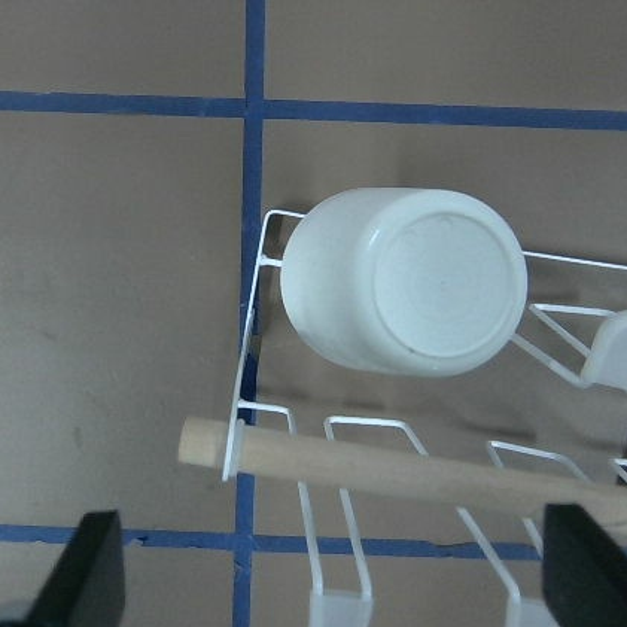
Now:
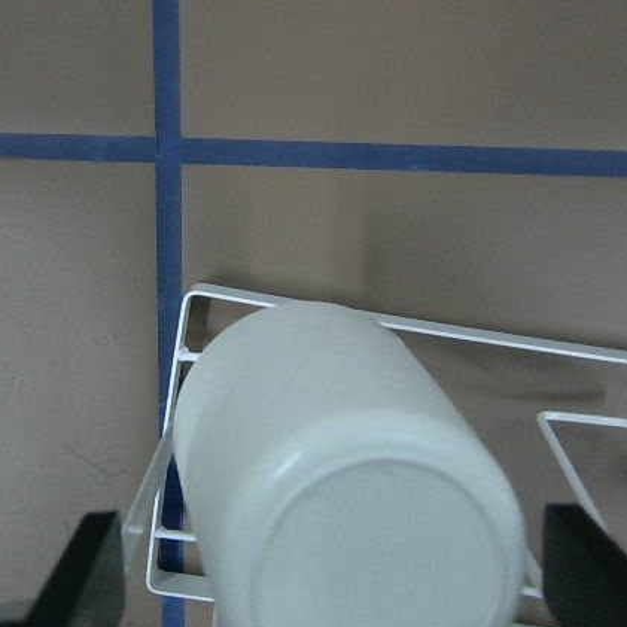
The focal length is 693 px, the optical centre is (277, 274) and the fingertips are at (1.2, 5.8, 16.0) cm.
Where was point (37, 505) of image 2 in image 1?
[142, 389]
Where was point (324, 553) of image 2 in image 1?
[413, 264]
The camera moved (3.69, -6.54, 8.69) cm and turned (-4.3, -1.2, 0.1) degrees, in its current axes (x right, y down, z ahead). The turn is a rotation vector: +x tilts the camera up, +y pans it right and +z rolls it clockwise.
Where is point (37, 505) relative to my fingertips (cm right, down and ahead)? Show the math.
In image 1: (142, 389)
Lens distortion: small
Corrected for the turn = (142, 389) rotated by (4.3, 1.2, -0.1) degrees = (158, 336)
Parallax in y = 336 - 505 = -169 px
Pixels from centre = 336 - 274 = 62 px
Depth = (focal length * move down - pixels from centre * move ahead) / parallax = (693 * (-6.54) - 62 * 8.69) / (-169) = (-4532.22 - 538.78) / (-169) = -5071 / (-169) = 30.0 cm
Right of the camera = (x - centre x) * depth / focal length = (37 - 277) * 30.0 / 693 = -10.4 cm
Down from the camera = (y - centre y) * depth / focal length = (505 - 274) * 30.0 / 693 = 10.0 cm
From the fingertips = (right, down, depth) - fingertips = (-10.4, 10.0, 30.0) - (1.2, 5.8, 16.0) = (-11.6, 4.2, 14.0) cm
If I closed now, would that point be between the fingertips? no
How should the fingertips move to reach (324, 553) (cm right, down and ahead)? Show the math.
In image 1: (413, 264)
Lens distortion: small
Corrected for the turn = (413, 264) rotated by (4.3, 1.2, -0.1) degrees = (429, 211)
Parallax in y = 211 - 553 = -342 px
Pixels from centre = 211 - 274 = -63 px
Depth = (focal length * move down - pixels from centre * move ahead) / parallax = (693 * (-6.54) - (-63) * 8.69) / (-342) = (-4532.22 - (-547.47)) / (-342) = -3984.75 / (-342) = 11.7 cm
Right of the camera = (x - centre x) * depth / focal length = (324 - 277) * 11.7 / 693 = 0.8 cm
Down from the camera = (y - centre y) * depth / focal length = (553 - 274) * 11.7 / 693 = 4.7 cm
From the fingertips = (right, down, depth) - fingertips = (0.8, 4.7, 11.7) - (1.2, 5.8, 16.0) = (-0.4, -1.1, -4.3) cm
If I closed now, would that point be between the fingertips? maybe
